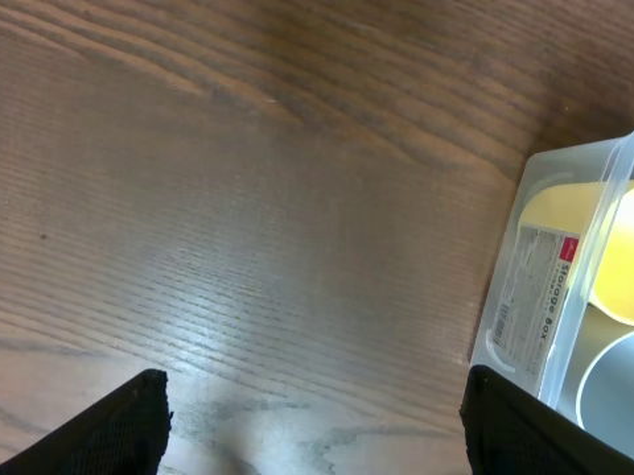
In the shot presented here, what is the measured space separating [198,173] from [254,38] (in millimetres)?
89

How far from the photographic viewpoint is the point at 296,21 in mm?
262

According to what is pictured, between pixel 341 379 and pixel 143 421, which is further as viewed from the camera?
pixel 341 379

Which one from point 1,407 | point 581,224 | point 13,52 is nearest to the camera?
point 581,224

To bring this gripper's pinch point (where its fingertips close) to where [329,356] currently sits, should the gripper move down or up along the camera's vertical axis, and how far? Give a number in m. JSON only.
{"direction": "down", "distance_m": 0.050}

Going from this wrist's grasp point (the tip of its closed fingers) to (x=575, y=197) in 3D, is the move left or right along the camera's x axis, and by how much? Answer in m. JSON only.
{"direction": "right", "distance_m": 0.137}

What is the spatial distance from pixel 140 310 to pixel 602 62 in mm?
348

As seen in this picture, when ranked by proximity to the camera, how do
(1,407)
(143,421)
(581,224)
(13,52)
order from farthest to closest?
(1,407)
(13,52)
(581,224)
(143,421)

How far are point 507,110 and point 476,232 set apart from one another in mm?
84

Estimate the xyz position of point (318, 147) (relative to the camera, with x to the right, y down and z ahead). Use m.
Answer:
(0.001, -0.058, 0.276)

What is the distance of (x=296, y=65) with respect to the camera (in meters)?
0.266

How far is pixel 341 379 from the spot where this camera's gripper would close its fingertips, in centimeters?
22.0

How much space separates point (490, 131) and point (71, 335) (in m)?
0.308

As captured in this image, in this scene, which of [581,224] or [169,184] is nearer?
[581,224]

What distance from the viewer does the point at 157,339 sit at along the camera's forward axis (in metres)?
0.285

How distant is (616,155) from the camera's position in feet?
0.658

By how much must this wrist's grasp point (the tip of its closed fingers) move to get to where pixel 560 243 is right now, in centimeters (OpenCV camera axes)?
(13.1, -3.1, 13.1)

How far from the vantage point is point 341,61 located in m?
0.269

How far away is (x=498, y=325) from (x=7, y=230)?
0.318 metres

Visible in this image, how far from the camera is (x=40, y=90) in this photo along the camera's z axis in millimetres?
252

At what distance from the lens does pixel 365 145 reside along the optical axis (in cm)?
27.9

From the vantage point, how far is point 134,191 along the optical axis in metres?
0.268

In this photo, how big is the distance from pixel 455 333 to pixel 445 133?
139mm

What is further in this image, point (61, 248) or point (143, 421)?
point (61, 248)

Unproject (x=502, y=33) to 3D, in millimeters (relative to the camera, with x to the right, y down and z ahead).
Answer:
(119, -131, 277)

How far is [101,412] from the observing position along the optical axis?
7.1 centimetres

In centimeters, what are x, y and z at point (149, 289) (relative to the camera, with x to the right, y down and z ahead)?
(-11.0, 3.4, 27.9)
